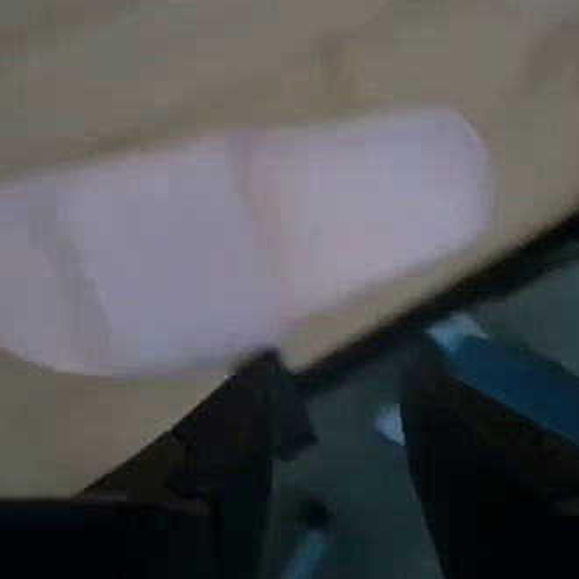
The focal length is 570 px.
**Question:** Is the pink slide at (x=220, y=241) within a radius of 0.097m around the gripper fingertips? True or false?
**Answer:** false

